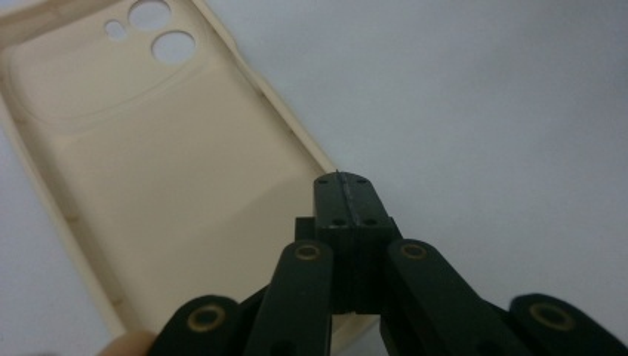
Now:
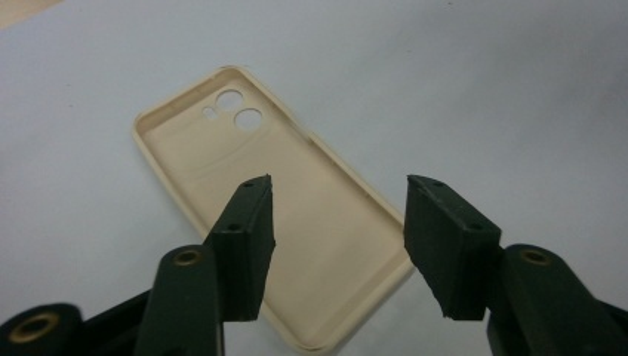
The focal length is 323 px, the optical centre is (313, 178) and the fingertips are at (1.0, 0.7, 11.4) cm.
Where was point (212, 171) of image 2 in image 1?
[103, 120]
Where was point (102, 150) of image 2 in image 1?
out of view
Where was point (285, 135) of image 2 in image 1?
[224, 77]
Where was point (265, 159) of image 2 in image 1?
[190, 109]
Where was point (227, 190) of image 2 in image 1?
[120, 154]
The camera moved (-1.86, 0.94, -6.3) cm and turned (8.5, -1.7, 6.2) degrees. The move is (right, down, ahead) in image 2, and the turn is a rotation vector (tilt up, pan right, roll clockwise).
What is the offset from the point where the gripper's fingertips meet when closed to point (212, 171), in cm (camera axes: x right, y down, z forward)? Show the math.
In image 1: (103, 120)
Lens distortion: small
Corrected for the turn = (103, 120) rotated by (-8.5, 1.7, -6.2) degrees = (116, 191)
Parallax in x = 116 - 212 = -96 px
Pixels from centre = 116 - 313 = -197 px
Depth = (focal length × move right - pixels from centre × move ahead) / parallax = (323 × (-1.86) - (-197) × (-6.3)) / (-96) = (-600.78 - 1241.1) / (-96) = -1841.88 / (-96) = 19.2 cm
Right of the camera = (x - centre x) × depth / focal length = (212 - 313) × 19.2 / 323 = -6.0 cm
Down from the camera = (y - centre y) × depth / focal length = (171 - 178) × 19.2 / 323 = -0.4 cm
Offset = (right, down, depth) - fingertips = (-6.0, -0.4, 19.2) - (1.0, 0.7, 11.4) = (-7.0, -1.1, 7.8) cm
Would closing now pinch that exact spot? no
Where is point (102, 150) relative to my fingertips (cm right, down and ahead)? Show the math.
In image 1: out of view, so can't triangulate
Depth ≈ 19.6 cm
Right of the camera = (x - centre x) × depth / focal length = (102 - 313) × 19.6 / 323 = -12.8 cm
Down from the camera = (y - centre y) × depth / focal length = (150 - 178) × 19.6 / 323 = -1.7 cm
Offset = (right, down, depth) - fingertips = (-12.8, -1.7, 19.6) - (1.0, 0.7, 11.4) = (-13.8, -2.4, 8.2) cm
Would closing now pinch that exact spot? no
